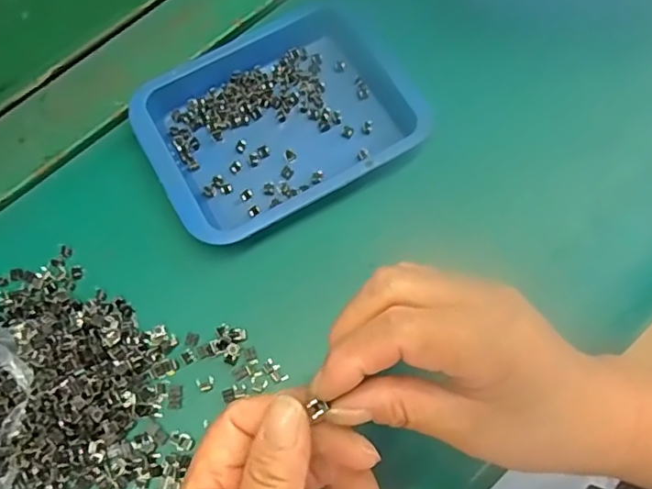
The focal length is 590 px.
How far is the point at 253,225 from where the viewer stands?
0.336 meters

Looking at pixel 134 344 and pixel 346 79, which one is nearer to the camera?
pixel 134 344

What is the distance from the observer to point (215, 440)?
226mm

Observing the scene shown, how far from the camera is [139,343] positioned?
0.316 metres

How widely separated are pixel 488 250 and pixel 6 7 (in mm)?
366

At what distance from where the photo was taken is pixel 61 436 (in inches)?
11.70

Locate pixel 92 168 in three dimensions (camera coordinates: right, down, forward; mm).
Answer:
(-146, -47, 365)

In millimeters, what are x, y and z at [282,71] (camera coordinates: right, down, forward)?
(-28, -110, 377)

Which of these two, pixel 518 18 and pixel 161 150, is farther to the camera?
pixel 518 18

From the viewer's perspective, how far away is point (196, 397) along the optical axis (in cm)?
31.5

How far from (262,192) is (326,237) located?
46 millimetres

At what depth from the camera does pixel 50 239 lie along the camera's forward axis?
346mm

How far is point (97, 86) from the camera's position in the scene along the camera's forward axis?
0.375m

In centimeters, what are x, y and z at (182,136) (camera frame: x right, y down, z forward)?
(-8.8, -6.7, 36.3)

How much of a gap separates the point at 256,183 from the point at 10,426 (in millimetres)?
187

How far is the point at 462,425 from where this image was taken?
0.709ft

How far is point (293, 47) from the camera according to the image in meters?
0.384

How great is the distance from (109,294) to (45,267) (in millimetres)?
42

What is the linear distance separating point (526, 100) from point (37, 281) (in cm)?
32.0

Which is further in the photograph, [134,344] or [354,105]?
[354,105]

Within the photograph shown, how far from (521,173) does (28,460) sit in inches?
12.56

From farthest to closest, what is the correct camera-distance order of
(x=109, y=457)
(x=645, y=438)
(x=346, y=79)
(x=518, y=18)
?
(x=518, y=18) > (x=346, y=79) > (x=109, y=457) > (x=645, y=438)

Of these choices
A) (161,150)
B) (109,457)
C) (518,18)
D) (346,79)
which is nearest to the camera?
(109,457)
